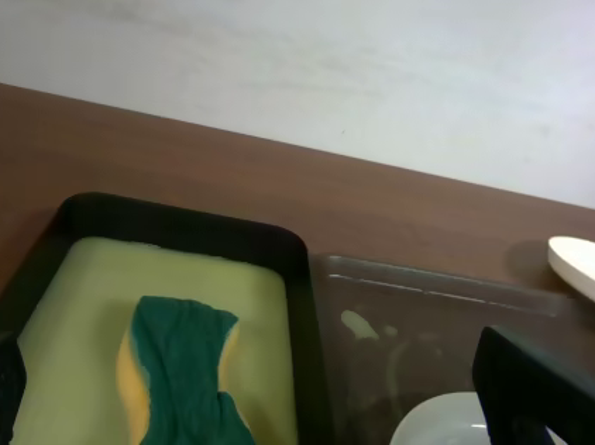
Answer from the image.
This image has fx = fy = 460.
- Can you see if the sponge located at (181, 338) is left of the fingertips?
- yep
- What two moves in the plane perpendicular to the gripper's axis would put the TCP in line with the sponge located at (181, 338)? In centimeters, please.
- It's 4.1cm to the left and 12.3cm down.
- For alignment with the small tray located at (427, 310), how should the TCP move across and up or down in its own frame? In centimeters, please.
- Move 15.0cm to the right and 19.0cm down.
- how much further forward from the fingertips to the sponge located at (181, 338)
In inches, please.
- Something like 5.2in.
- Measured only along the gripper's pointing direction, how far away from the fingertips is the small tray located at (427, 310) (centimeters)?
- The small tray located at (427, 310): 23.6cm.
